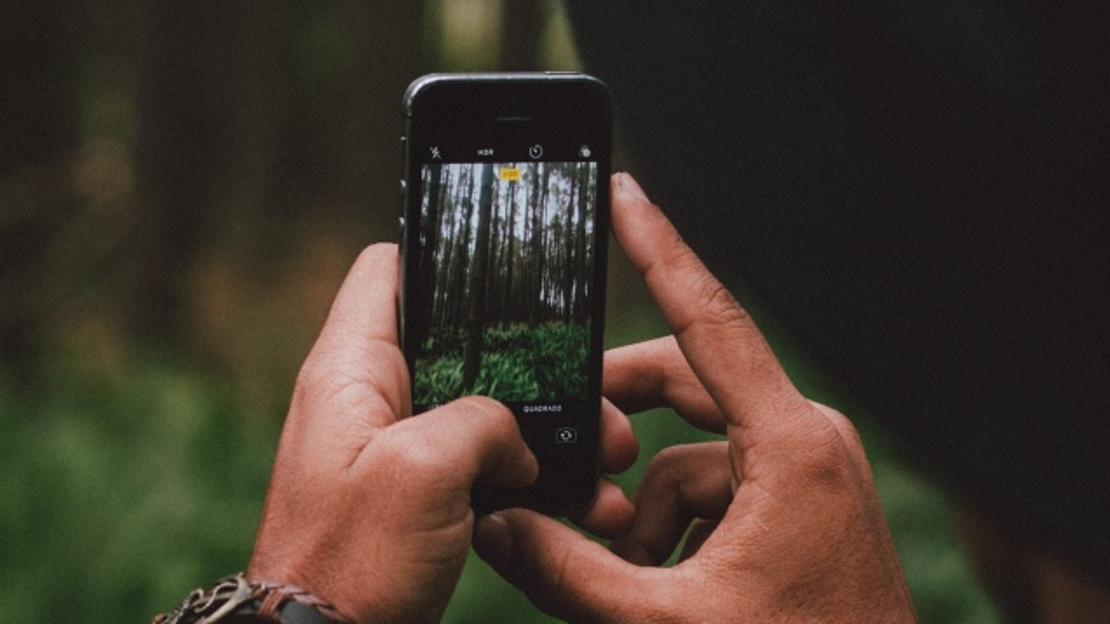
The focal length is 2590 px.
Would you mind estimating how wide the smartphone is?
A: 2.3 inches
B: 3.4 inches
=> A
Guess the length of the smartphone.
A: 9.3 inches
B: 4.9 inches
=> B
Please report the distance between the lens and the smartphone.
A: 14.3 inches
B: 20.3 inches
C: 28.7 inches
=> C
